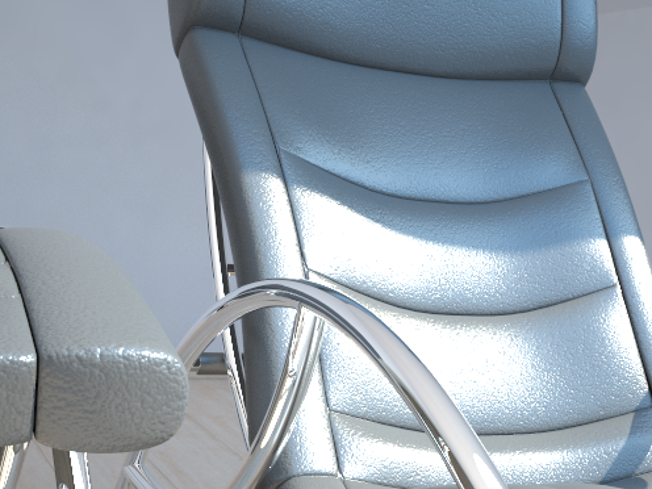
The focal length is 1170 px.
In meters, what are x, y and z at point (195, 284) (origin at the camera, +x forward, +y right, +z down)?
(4.31, -0.47, 0.15)

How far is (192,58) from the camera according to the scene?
1756mm

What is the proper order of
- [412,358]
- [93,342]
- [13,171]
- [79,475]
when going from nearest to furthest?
1. [93,342]
2. [412,358]
3. [79,475]
4. [13,171]

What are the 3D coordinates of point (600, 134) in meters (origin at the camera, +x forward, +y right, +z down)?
(1.95, 0.46, -0.19)

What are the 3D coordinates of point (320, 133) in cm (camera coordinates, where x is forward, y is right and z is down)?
(173, -1, -16)

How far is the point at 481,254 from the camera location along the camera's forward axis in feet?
5.70

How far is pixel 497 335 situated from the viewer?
1.67 meters

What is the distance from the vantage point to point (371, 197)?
1.72 m

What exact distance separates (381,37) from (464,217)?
1.10ft

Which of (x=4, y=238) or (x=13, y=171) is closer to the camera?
(x=4, y=238)

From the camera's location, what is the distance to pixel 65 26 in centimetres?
408

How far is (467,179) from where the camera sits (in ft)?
5.98

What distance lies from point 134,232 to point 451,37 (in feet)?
8.07

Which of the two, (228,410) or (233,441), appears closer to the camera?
(233,441)

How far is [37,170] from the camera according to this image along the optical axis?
4.08m

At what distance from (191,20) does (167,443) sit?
69.9 inches

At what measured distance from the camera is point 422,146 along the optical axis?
1.82 m

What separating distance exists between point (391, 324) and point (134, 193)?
273cm

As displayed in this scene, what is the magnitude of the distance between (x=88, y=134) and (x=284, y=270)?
2.73m

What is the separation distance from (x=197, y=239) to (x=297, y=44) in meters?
2.51

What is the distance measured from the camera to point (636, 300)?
1.74 metres

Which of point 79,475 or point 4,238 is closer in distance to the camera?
point 4,238

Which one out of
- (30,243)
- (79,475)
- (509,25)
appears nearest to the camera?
(30,243)
